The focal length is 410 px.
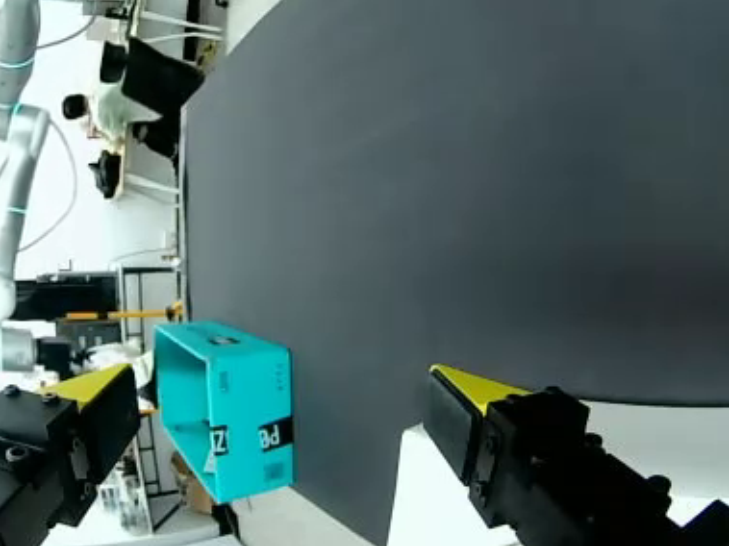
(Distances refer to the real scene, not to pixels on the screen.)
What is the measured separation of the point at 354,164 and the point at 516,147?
0.820ft

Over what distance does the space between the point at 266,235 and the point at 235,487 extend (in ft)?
1.587

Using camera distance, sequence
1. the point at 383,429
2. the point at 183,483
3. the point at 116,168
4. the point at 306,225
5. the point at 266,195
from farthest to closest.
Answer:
the point at 183,483 > the point at 116,168 > the point at 266,195 > the point at 306,225 > the point at 383,429

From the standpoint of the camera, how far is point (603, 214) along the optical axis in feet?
1.028

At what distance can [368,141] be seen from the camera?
533mm

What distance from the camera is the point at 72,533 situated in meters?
2.248

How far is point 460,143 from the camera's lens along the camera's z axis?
42.2cm

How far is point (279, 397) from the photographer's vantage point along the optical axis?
700mm

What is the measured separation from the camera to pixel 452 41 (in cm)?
40.8

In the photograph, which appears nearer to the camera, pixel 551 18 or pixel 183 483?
pixel 551 18

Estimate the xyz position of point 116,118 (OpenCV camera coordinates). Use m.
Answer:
(-1.603, -0.998, 2.154)

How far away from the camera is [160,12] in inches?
114.27

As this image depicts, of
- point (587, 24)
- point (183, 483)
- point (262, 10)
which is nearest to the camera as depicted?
point (587, 24)

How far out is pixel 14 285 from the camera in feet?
2.094

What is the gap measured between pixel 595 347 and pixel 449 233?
20.4 centimetres

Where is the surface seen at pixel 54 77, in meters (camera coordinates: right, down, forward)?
(-2.551, -1.604, 2.374)

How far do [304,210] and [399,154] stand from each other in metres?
0.222

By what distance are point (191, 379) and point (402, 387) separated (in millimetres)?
691

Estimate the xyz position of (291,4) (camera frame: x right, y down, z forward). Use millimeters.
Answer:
(-122, -515, 651)

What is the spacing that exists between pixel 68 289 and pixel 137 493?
1.902 m

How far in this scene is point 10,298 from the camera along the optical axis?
0.613 meters

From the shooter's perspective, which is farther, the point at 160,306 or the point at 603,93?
the point at 160,306
